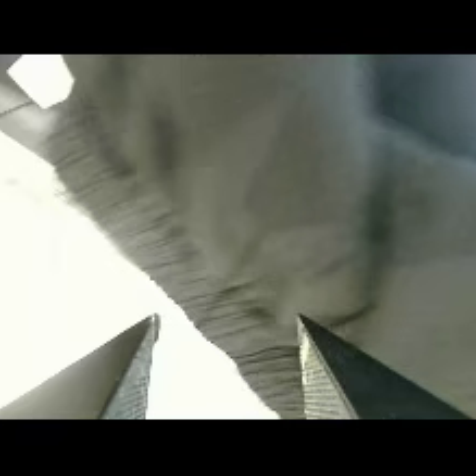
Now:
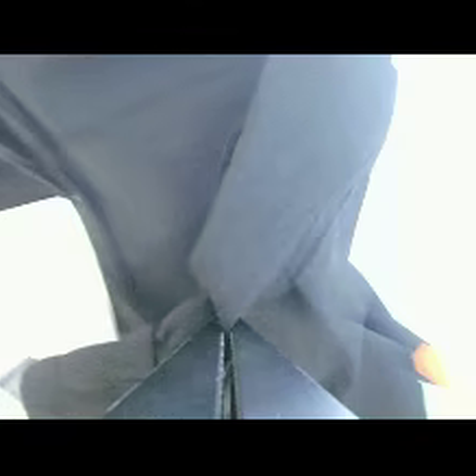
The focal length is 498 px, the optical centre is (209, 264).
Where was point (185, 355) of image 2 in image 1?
on the gripper
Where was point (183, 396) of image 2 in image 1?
on the gripper
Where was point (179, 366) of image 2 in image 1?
on the gripper
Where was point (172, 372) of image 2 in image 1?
on the gripper
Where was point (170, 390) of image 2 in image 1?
on the gripper
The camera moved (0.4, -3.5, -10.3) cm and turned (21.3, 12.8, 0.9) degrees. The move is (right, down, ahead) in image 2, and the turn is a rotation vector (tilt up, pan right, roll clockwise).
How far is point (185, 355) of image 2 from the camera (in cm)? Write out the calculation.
Match in image 1: it moves with the camera, so can't triangulate
Depth ≈ 13.2 cm
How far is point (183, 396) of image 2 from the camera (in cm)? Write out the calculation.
Match in image 1: it moves with the camera, so can't triangulate
Depth ≈ 10.8 cm
